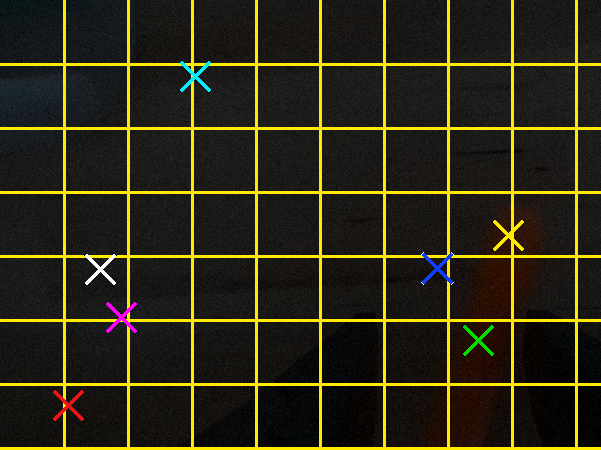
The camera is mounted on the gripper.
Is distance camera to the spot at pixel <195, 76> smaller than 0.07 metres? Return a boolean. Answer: false
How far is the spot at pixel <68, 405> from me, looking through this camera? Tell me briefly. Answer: 0.141 metres from the camera.
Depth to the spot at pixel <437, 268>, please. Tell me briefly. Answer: 0.118 metres, roughly.
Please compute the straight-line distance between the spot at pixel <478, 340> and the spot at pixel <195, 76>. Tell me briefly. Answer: Approximately 0.086 metres.
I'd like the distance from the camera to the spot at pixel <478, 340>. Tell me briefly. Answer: Around 0.109 metres.
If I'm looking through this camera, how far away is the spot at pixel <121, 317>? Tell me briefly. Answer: 0.138 metres from the camera.
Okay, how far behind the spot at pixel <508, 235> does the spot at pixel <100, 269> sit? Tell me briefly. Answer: Estimated 0.031 metres.
